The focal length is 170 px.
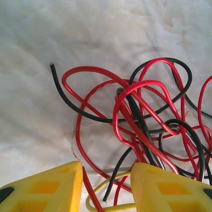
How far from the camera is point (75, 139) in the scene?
0.478 feet

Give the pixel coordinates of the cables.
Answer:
(138,119)

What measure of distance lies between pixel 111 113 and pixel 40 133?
63 mm

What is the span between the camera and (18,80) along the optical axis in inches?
5.12

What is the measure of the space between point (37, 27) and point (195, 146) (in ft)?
0.612

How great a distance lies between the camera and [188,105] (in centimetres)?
18.8

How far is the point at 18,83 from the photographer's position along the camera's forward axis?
13.0 cm

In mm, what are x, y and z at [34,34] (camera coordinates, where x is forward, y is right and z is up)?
(134, -55, 55)

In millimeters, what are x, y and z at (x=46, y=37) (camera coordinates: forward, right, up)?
(137, -47, 54)

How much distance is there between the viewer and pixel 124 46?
16.0cm

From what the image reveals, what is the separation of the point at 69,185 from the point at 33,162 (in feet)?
0.265

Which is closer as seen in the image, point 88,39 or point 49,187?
point 49,187

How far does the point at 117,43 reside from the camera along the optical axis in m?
0.158

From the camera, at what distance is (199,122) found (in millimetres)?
189

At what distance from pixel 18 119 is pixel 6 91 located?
0.022 meters

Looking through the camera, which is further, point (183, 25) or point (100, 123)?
point (183, 25)

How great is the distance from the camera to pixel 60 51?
140 millimetres

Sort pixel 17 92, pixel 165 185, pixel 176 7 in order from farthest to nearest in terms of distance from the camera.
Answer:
pixel 176 7 → pixel 17 92 → pixel 165 185
